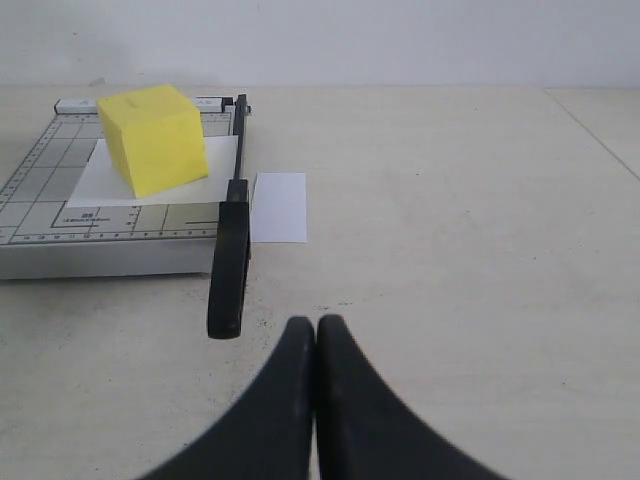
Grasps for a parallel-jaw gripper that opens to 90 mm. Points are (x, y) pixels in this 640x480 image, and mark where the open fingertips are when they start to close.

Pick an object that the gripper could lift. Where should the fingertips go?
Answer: [[203, 271], [266, 268]]

